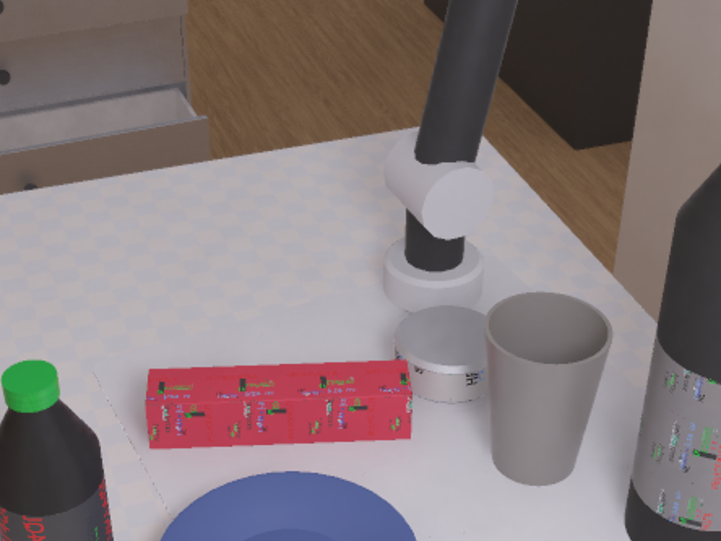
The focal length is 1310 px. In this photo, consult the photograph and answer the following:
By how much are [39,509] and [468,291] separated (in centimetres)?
44.6

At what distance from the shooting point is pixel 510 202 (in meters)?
1.221

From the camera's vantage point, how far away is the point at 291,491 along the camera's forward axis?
0.868m

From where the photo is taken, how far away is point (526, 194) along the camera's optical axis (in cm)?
123.3

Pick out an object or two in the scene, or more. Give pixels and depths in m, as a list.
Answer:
- box [278,403]: 0.909 m
- can [444,353]: 0.965 m

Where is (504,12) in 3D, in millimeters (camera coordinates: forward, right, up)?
(952, 103, 186)

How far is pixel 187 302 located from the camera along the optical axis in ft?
3.543

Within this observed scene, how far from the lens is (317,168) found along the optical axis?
1.272 metres

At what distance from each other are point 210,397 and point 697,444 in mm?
333

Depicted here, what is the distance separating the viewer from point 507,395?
85.6 cm

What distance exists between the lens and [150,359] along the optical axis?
1.012 metres

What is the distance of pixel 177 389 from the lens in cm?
91.7

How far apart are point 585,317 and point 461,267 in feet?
0.632

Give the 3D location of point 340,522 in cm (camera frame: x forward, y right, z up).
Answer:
(85.3, -1.3, -16.5)
